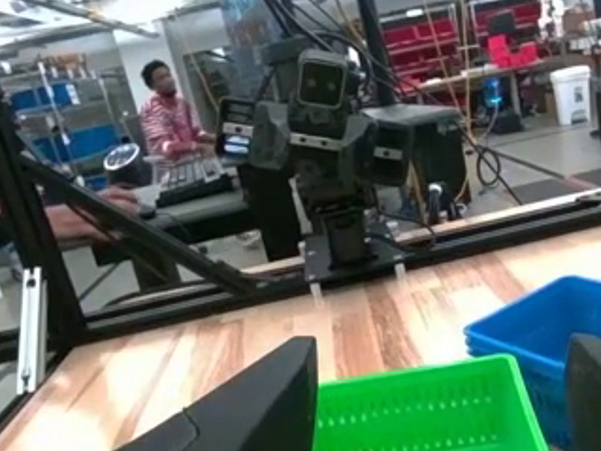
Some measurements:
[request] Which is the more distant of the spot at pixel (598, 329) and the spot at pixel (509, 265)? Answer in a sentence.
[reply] The spot at pixel (509, 265) is deeper.
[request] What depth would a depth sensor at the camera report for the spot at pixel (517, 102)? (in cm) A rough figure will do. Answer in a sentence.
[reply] It's roughly 395 cm from the lens.
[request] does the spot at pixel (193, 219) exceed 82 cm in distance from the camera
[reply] yes
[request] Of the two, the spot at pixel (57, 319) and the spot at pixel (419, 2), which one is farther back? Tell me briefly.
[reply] Farther: the spot at pixel (419, 2)
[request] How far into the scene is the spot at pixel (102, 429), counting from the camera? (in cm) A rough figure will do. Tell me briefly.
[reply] 52 cm.
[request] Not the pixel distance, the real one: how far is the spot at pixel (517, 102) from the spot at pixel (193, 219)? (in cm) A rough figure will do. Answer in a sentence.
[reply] It's about 315 cm.
